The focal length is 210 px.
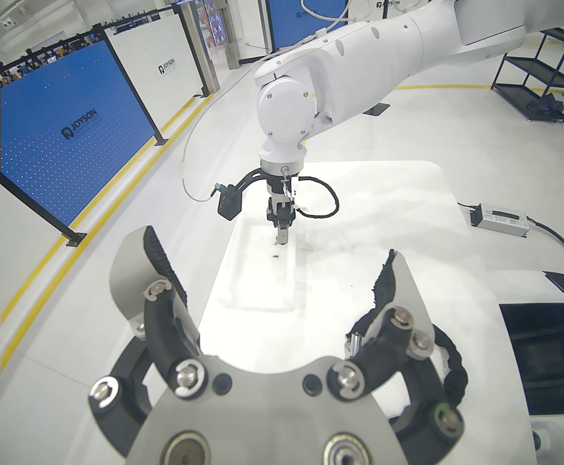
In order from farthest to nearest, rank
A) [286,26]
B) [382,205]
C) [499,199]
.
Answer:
[286,26] > [499,199] > [382,205]

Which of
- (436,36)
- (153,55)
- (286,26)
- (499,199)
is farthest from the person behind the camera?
(286,26)

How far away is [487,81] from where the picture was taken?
2.317m

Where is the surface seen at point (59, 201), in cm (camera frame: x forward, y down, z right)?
(156.9, -27.4, -166.9)

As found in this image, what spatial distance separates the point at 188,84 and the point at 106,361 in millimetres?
3532

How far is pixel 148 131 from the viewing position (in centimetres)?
239.3

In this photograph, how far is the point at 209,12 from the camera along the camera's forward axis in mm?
3459

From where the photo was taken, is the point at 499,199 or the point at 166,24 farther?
the point at 166,24

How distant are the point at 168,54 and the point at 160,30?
26.1 cm

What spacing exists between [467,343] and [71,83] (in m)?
2.706

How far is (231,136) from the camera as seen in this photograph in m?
2.378

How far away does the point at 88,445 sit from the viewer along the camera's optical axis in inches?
31.48

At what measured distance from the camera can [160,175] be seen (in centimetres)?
212.5

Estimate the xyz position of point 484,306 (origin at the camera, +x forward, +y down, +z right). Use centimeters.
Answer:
(38.0, 13.6, 41.7)

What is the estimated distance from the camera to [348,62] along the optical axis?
0.236 metres

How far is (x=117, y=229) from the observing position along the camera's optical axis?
1.701 meters

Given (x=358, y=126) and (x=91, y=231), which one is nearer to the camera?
(x=91, y=231)

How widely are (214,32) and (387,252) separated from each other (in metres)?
5.235

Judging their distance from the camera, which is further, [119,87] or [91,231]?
[119,87]

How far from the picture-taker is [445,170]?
1.538 meters

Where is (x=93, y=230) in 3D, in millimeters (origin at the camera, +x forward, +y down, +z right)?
(1750, -55, -1521)

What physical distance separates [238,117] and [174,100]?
3.111 ft

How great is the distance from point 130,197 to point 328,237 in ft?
6.891
